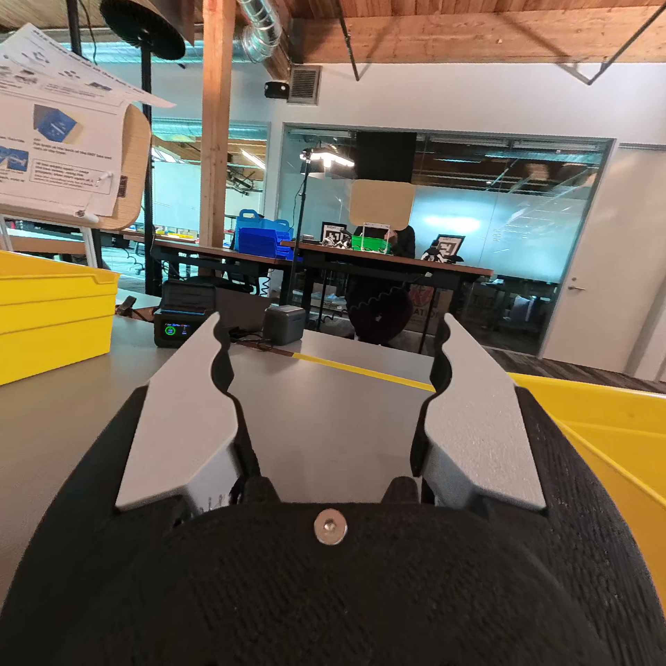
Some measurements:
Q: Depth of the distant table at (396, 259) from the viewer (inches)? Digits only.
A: 61.1
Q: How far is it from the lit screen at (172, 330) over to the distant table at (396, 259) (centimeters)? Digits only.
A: 135.7
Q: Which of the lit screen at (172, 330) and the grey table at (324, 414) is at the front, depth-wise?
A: grey table
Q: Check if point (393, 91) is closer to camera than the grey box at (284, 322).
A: no
